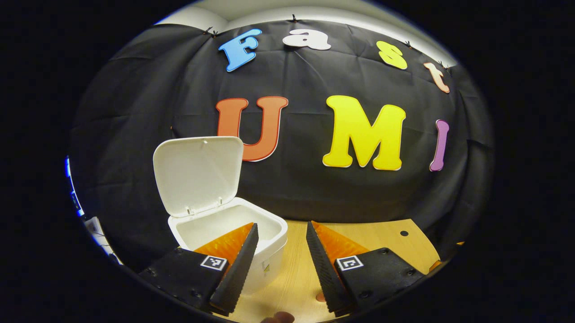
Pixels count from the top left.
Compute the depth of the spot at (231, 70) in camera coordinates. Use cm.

49.7 centimetres

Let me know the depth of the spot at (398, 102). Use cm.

38.4 centimetres

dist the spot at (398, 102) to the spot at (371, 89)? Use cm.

13.0 centimetres

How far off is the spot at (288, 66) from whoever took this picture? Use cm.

45.2 centimetres

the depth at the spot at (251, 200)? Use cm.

56.2 centimetres

